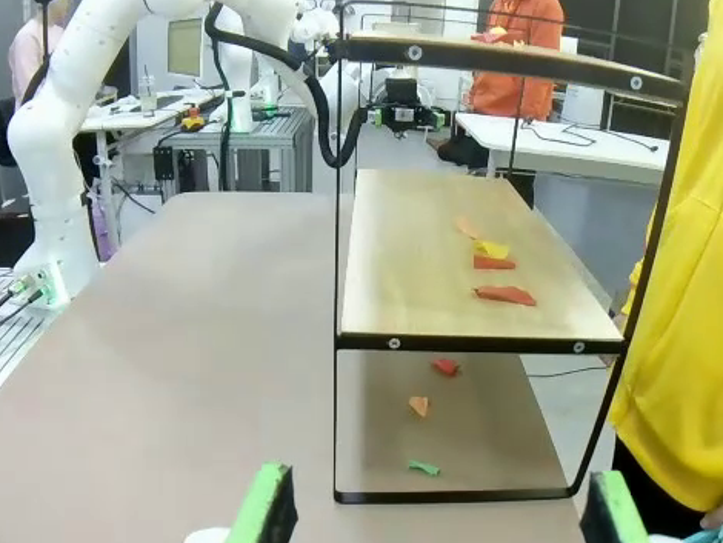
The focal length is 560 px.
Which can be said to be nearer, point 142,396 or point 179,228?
point 142,396

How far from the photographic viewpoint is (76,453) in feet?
1.641

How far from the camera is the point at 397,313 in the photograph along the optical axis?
0.366 m

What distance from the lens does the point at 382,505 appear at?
0.413m

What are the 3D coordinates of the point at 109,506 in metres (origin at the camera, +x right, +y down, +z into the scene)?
(-0.225, 0.202, 0.432)

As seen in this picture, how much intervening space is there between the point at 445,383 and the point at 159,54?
3194 millimetres

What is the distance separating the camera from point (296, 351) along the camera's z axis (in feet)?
2.087

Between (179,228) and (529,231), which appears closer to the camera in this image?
(529,231)

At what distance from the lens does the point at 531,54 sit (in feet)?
0.914

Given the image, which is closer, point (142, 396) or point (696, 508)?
point (696, 508)

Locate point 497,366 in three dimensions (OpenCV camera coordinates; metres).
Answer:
(0.142, 0.099, 0.568)

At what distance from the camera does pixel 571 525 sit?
0.366 metres

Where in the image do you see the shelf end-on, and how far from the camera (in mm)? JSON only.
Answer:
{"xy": [456, 276], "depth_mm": 408}

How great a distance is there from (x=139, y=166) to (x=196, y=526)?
90.96 inches

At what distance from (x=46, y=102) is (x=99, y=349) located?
0.475 metres

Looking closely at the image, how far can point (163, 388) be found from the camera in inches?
23.41

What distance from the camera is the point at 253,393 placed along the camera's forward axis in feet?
1.873

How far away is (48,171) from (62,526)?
68.2cm
